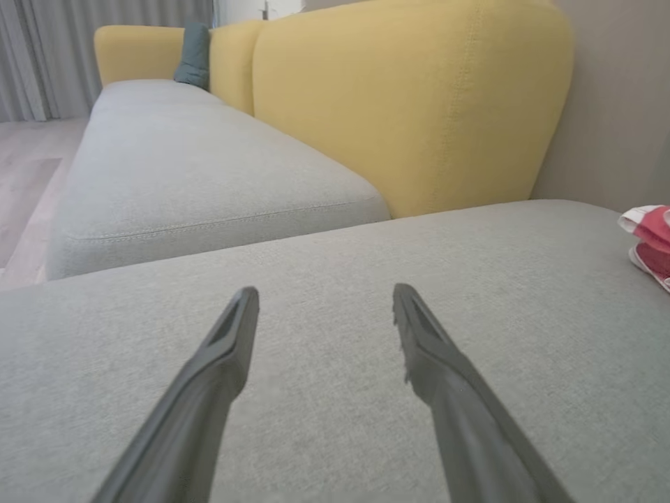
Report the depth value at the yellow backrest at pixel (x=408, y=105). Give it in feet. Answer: About 2.1 ft.
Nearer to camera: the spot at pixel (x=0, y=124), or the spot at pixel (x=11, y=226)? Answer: The spot at pixel (x=11, y=226) is nearer.
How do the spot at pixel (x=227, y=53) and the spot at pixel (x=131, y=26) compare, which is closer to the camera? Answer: the spot at pixel (x=227, y=53)
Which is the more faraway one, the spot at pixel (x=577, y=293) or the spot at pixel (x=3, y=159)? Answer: That would be the spot at pixel (x=3, y=159).
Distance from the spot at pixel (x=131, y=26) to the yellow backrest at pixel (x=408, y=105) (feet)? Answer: I'd say 8.0 ft.
